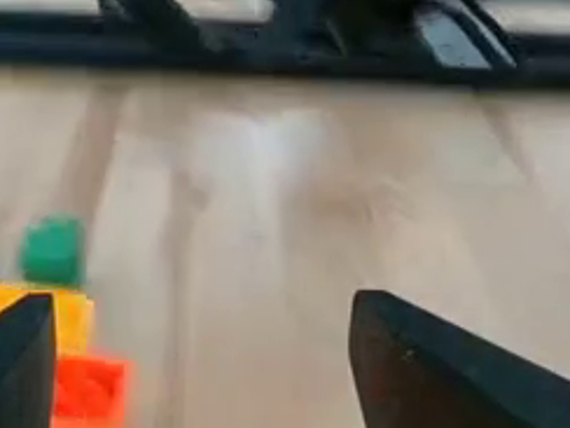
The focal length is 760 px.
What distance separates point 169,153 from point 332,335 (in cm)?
16.6

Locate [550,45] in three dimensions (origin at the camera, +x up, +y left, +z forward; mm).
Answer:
(121, -184, 587)

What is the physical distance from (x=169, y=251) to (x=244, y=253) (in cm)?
3.6

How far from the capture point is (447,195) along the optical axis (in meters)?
0.438

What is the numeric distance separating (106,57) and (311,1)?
0.294m

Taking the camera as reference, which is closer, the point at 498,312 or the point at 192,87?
the point at 498,312

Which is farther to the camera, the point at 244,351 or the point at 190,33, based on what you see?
the point at 190,33

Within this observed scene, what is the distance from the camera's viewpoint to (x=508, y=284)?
1.243 ft

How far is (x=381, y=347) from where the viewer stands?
0.322 ft

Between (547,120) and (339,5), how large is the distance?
268 mm

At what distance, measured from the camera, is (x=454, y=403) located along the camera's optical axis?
8.3 centimetres

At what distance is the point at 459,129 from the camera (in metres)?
0.507

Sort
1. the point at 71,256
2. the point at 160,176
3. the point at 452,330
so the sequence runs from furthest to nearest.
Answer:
the point at 160,176
the point at 71,256
the point at 452,330

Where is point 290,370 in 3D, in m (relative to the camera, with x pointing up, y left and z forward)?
(-0.063, -0.001, 0.313)

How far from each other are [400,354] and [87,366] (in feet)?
0.643

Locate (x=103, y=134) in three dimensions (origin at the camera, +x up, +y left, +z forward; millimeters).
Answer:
(49, 111, 454)

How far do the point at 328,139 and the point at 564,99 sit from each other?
0.594 ft

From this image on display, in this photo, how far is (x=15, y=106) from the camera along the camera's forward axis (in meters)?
0.471

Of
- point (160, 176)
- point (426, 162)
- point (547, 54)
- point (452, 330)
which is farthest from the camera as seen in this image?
point (547, 54)

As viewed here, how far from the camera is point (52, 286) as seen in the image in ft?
1.013

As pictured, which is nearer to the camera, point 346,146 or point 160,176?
point 160,176

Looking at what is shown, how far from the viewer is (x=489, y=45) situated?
55.6cm

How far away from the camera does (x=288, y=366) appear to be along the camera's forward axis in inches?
12.40
